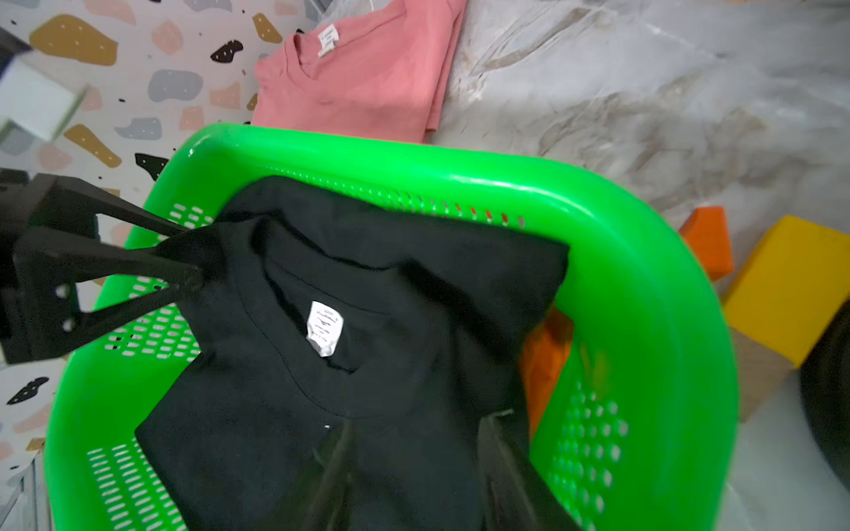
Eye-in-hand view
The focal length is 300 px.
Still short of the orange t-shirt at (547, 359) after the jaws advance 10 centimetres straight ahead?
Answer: No
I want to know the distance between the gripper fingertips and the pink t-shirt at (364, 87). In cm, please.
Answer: Something like 30.2 centimetres.
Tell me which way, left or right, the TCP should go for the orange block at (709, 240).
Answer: Pretty sure it's right.
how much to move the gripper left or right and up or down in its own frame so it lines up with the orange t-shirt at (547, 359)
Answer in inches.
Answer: Shift 2.8 inches to the right and 1.2 inches down.
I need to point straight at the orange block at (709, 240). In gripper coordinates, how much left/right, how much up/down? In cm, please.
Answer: To line the gripper up with the orange block at (709, 240) in its own frame, it should move 13.2 centimetres to the right and 3.6 centimetres up.
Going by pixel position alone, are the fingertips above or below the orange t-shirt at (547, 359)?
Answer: The fingertips appear below the orange t-shirt at (547, 359) in the photo.
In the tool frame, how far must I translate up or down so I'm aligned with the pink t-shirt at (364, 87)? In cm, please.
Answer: The TCP, moving up or down in the gripper frame to center on the pink t-shirt at (364, 87), needs to go 10.2 centimetres up.
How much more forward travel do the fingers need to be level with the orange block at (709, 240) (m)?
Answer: About 0.065 metres along the axis.
